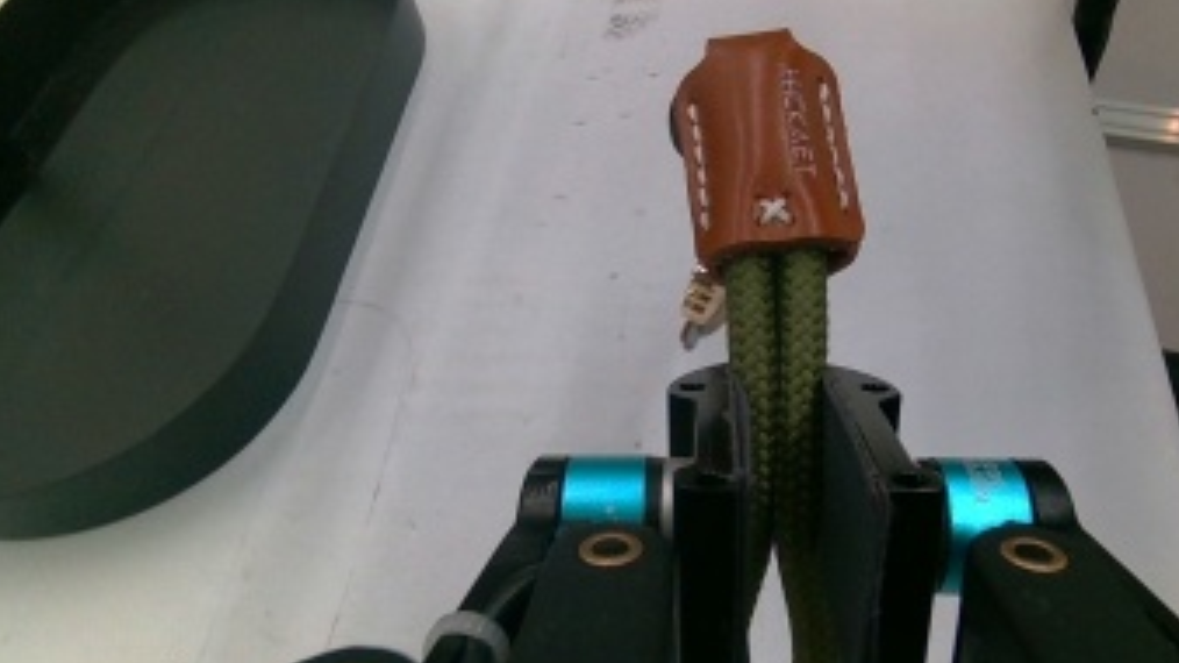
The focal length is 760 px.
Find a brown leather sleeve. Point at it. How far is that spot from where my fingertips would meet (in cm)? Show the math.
Where the fingertips would meet: pixel (769, 444), depth ≈ 11.4 cm
Brown leather sleeve: pixel (758, 113), depth ≈ 9.2 cm
Forward = object depth − fingertip depth = 9.2 − 11.4 = -2.2 cm
Right of the fingertips ≈ -0.3 cm
Down from the fingertips ≈ -4.1 cm
Total distance = √(forward² + right² + down²) = √((-2.2)² + (-0.3)² + (-4.1)²) = 4.7 cm
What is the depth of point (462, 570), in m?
0.226
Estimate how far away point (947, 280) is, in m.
0.279
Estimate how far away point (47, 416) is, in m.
0.247
